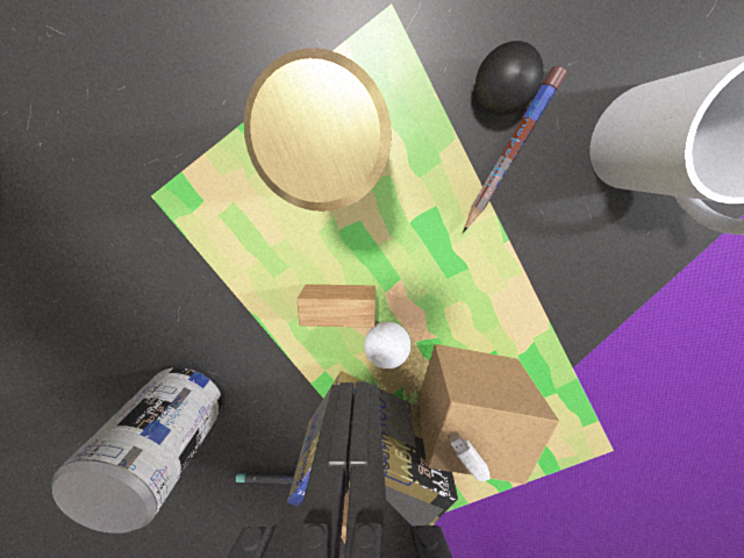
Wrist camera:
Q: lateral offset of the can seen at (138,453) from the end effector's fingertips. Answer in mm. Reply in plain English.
The horizontal offset in the image from the tool tip to the can seen at (138,453) is 162mm to the left.
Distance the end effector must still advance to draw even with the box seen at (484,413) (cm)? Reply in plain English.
Moving straight along its axis, the tool tip reaches the level of the box seen at (484,413) after 7.0cm.
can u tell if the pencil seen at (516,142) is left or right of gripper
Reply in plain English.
Compared with the jaws, the pencil seen at (516,142) is off to the right.
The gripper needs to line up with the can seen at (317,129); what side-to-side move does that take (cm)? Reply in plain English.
The off-center distance of the can seen at (317,129) from the gripper centerline is 1.2cm to the left.
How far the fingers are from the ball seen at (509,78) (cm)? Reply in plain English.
Measured at the fingertips, my distance to the ball seen at (509,78) is 19.3cm.
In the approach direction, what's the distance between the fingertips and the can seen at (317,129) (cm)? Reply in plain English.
Only counting the approach direction, the can seen at (317,129) is forward of the fingertip plane by 1.2cm.
